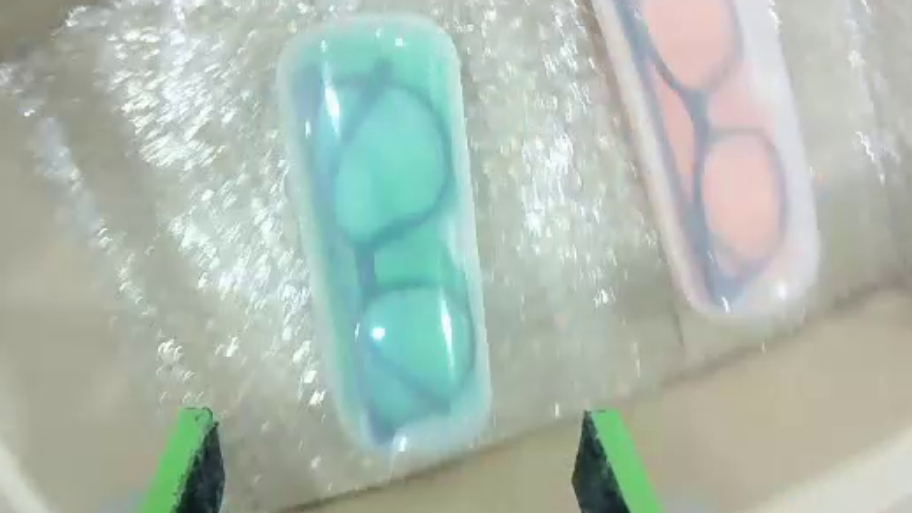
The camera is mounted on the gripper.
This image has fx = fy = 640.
From the image, estimate how long the mint green case near (x=383, y=248) really is. 16.5 centimeters
The mint green case near (x=383, y=248) width? 6.1 centimeters
Distance, the mint green case near (x=383, y=248) to the pink case near (x=702, y=127)? 12.0 centimeters
